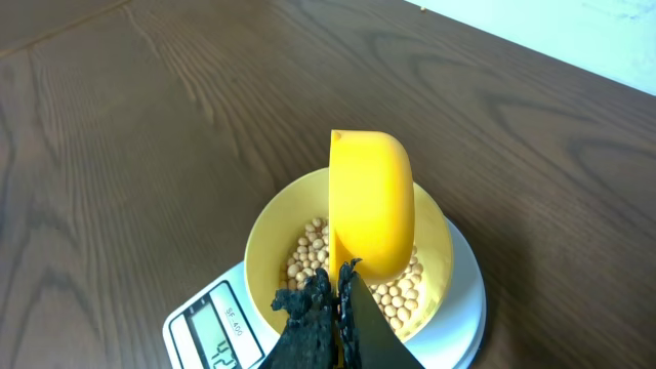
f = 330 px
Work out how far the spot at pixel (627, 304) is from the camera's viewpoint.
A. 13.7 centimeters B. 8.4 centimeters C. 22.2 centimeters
C
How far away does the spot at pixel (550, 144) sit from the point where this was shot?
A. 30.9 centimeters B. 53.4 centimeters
A
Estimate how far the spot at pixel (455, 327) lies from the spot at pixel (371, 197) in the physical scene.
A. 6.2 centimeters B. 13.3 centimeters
B
